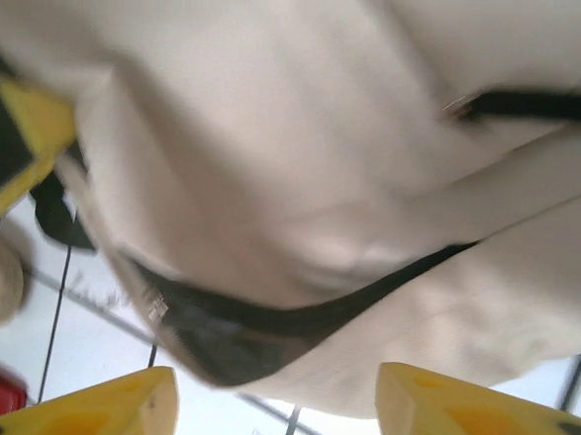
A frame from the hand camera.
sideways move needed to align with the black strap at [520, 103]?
9.2 centimeters right
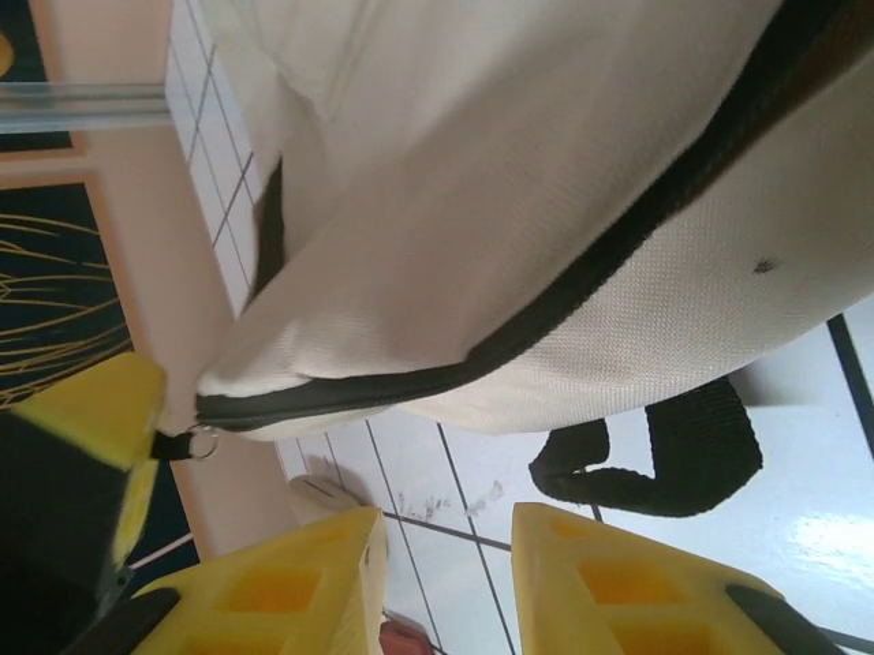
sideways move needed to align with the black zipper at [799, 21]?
3.3 centimeters right
